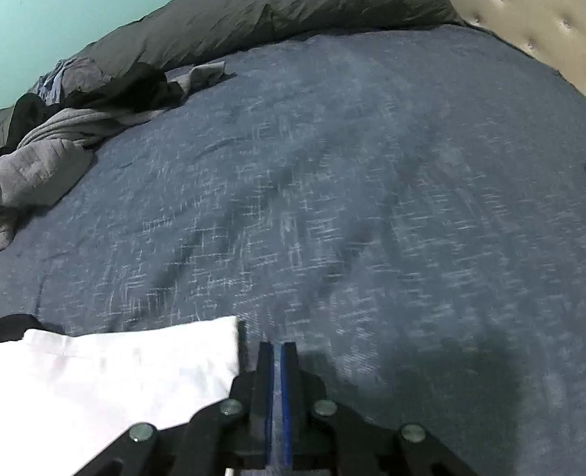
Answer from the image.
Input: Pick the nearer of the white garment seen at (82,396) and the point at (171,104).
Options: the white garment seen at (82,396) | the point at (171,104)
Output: the white garment seen at (82,396)
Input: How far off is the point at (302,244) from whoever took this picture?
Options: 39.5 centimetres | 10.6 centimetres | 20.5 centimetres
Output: 20.5 centimetres
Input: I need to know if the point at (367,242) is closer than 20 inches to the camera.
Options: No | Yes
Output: Yes
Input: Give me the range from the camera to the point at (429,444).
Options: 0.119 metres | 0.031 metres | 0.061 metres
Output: 0.061 metres
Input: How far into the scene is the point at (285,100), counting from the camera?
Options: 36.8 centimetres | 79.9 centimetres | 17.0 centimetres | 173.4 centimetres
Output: 36.8 centimetres
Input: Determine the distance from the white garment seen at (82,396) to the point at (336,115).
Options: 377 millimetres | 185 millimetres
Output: 377 millimetres
